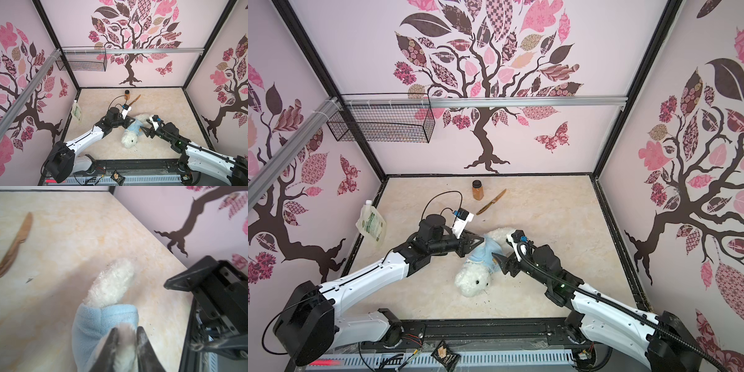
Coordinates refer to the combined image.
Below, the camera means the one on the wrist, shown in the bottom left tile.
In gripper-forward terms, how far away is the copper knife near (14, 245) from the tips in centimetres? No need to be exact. 19 centimetres
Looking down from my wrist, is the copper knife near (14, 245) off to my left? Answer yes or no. yes
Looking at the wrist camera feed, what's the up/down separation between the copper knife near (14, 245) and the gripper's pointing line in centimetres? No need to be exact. up 3 centimetres
